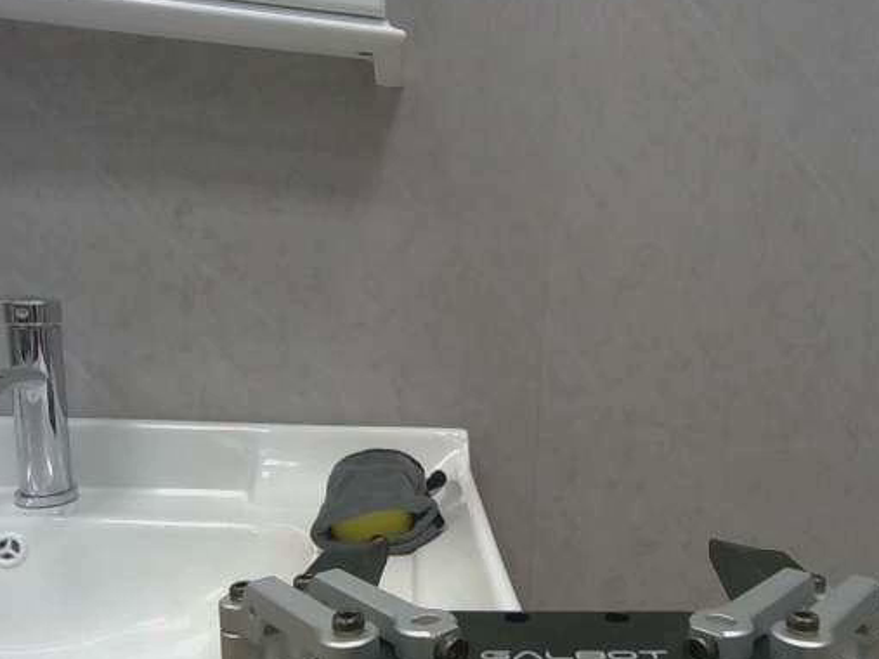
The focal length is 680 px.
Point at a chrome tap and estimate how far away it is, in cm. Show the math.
Position in the image: (33, 321)
Edges: (10, 298), (29, 507)
Apparent span = √((29 - 10)² + (507 - 298)²) = 210 px
Physical span ≈ 19.2 cm
Depth = focal length · physical span / apparent span = 680 · 19.2 / 210 = 62.2 cm
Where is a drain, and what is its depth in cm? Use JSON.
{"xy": [11, 548], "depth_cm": 57.9}
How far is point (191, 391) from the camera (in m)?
0.712
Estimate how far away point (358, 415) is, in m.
0.744
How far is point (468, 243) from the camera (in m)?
0.743
